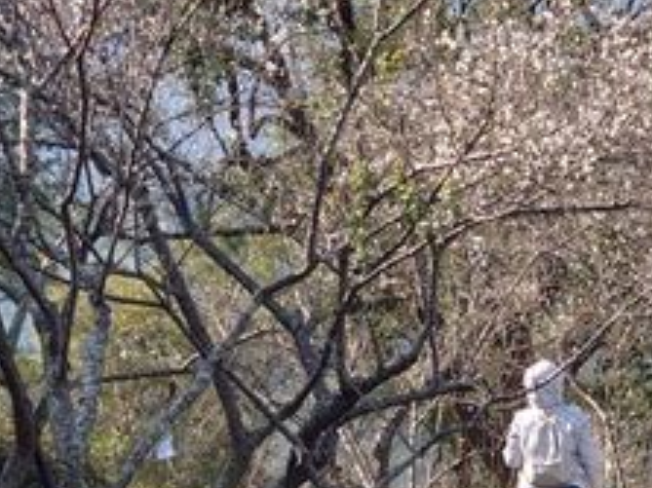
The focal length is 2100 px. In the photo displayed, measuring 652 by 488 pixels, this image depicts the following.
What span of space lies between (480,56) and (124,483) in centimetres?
374

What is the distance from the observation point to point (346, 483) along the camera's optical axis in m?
15.4

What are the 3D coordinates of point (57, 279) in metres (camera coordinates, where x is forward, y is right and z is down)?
(9.03, -1.15, 0.15)

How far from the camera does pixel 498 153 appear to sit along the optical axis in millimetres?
9013

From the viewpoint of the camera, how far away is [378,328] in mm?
14082

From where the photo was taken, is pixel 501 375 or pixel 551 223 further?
pixel 501 375

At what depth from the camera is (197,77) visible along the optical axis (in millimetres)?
11638

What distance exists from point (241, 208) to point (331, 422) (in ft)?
9.97

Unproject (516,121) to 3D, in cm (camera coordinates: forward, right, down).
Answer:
(949, 86, -56)

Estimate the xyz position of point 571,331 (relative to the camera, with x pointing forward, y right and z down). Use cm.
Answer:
(1314, 154, 55)

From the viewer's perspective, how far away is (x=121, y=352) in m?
22.3

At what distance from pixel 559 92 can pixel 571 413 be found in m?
2.08

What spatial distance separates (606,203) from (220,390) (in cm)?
227

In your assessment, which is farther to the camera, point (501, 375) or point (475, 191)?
point (501, 375)

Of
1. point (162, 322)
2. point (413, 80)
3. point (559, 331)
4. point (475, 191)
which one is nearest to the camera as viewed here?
point (475, 191)

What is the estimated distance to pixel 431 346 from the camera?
9.83 meters

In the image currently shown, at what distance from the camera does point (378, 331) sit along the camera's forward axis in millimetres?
13980

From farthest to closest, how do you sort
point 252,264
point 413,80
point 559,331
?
1. point 252,264
2. point 559,331
3. point 413,80

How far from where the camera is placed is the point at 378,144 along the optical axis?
33.4ft

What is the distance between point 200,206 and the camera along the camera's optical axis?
39.7 feet

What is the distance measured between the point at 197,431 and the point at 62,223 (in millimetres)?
15427

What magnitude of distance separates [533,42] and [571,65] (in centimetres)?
53

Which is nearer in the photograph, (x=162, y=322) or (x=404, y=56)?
(x=404, y=56)
